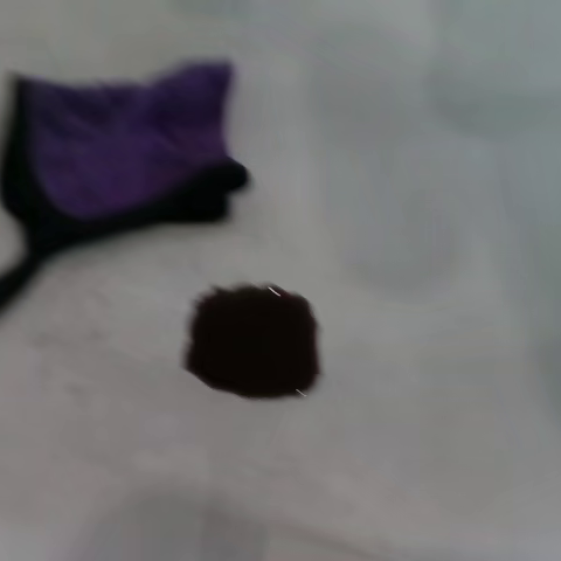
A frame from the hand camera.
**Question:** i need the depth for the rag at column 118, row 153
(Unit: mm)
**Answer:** About 379 mm.

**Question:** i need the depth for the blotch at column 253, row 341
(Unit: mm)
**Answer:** About 341 mm.

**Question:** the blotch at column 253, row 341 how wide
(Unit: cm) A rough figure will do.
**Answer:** About 6 cm.

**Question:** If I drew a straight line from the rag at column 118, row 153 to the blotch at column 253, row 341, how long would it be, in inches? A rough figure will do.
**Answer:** About 5 in.

